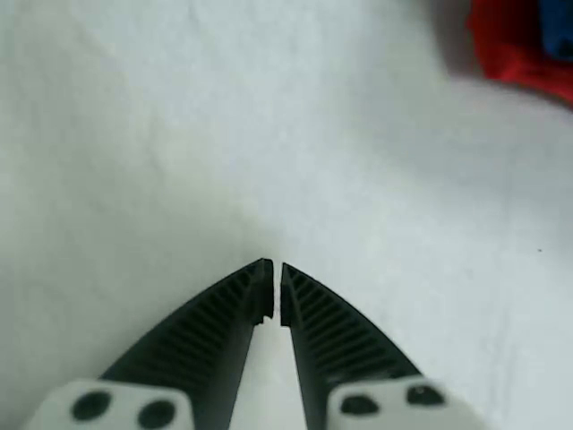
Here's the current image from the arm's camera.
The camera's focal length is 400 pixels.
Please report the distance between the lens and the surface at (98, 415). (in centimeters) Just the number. 7.1
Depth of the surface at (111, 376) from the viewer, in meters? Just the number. 0.080
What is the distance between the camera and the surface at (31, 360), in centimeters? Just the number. 12.8
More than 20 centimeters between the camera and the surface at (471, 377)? nope
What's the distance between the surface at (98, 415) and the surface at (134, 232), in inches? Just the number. 2.9
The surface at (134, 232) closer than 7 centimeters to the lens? nope
